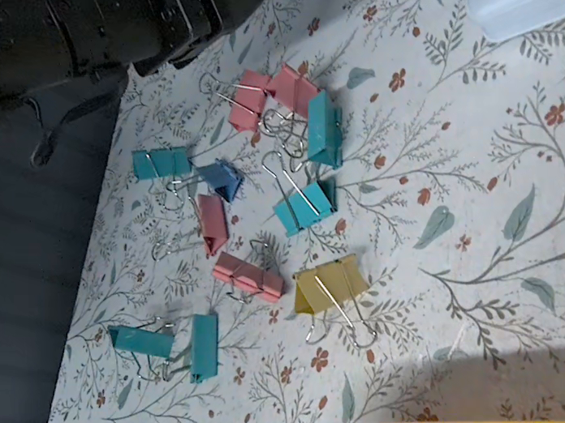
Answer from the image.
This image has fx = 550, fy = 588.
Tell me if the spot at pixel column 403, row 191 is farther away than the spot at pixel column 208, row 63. No
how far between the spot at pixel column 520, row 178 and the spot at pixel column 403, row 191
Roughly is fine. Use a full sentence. distance from the spot at pixel column 520, row 178 to the spot at pixel column 403, row 191 is roughly 0.09 metres
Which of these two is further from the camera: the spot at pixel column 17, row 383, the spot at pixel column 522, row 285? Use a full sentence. Of the spot at pixel column 17, row 383 and the spot at pixel column 522, row 285, the camera is farther from the spot at pixel column 17, row 383.
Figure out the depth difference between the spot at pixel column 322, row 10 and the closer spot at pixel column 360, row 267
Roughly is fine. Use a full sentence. In this image, the spot at pixel column 322, row 10 is behind the spot at pixel column 360, row 267 by roughly 0.15 metres.
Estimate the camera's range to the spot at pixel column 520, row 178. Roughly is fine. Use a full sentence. The depth of the spot at pixel column 520, row 178 is 0.30 metres.
